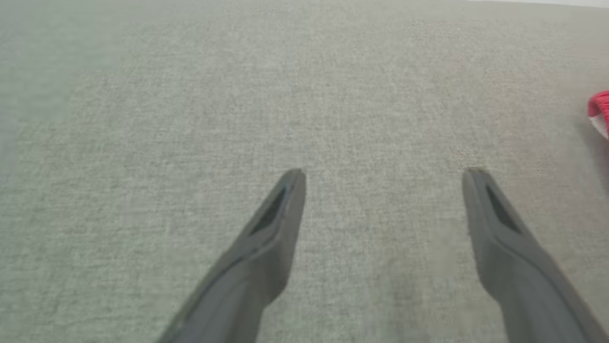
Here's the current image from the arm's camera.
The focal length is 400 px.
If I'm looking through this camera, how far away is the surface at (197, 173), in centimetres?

19.1

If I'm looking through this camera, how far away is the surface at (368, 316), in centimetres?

14.4

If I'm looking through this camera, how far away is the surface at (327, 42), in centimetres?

28.0

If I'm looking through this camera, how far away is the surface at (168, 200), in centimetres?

18.1

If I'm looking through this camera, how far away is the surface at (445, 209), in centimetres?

17.2

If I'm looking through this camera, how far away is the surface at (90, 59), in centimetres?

26.5

